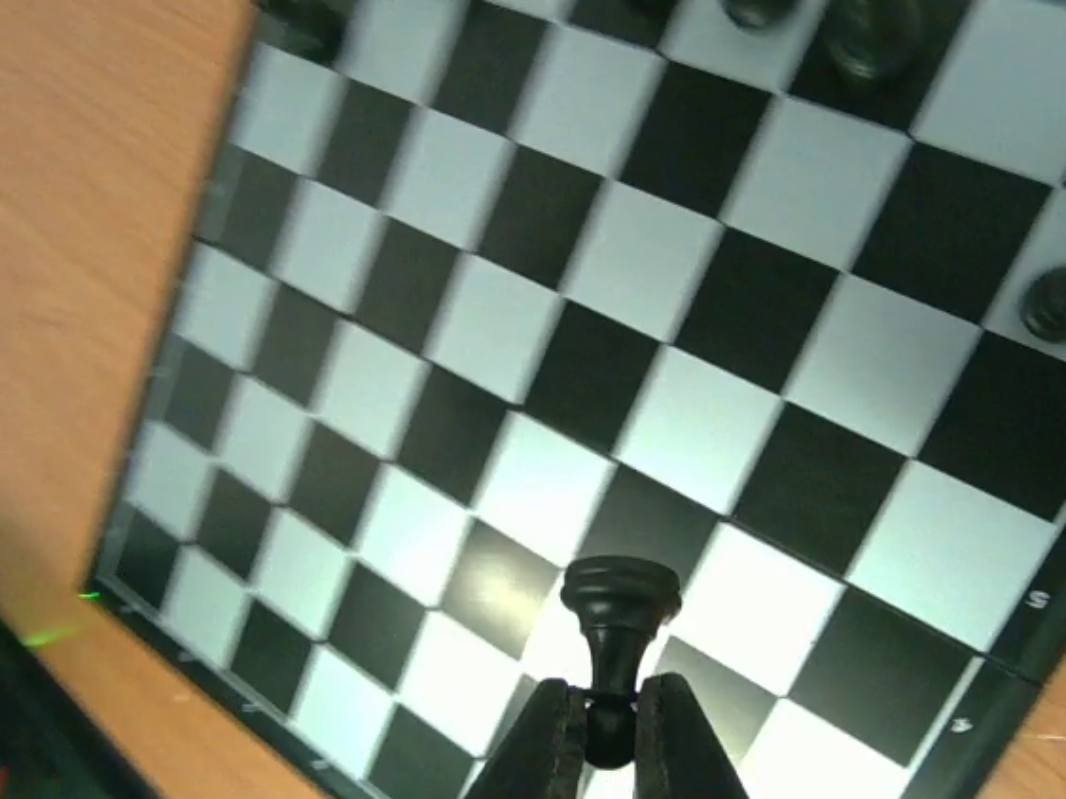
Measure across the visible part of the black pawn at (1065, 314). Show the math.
Physical size ~ 1.5 cm
Edges: (1065, 267), (1065, 341)
Size in the image = 341 - 267 = 74 px
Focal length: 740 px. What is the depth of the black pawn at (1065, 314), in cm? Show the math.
Distance = focal length * physical size / size in the image = 740 * 1.5 / 74 = 15.0 cm
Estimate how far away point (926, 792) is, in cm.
16.8
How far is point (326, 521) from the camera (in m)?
0.227
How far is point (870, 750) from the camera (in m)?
0.172
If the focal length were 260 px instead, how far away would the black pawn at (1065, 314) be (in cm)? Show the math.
Distance = focal length * physical size / size in the image = 260 * 1.5 / 74 = 5.3 cm
